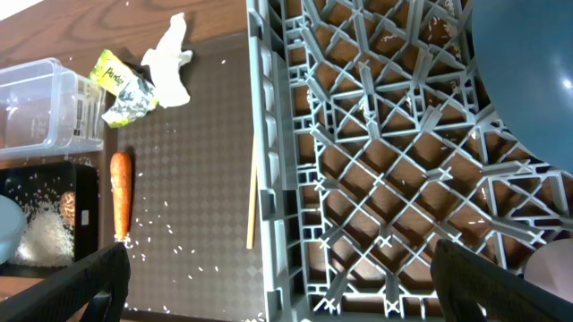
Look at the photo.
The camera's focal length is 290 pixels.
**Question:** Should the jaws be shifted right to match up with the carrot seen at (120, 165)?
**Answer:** No.

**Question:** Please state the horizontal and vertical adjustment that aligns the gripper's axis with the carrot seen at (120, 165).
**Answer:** 25.4 cm left, then 12.3 cm down.

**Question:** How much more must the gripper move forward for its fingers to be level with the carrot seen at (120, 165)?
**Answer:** 32.7 cm forward.

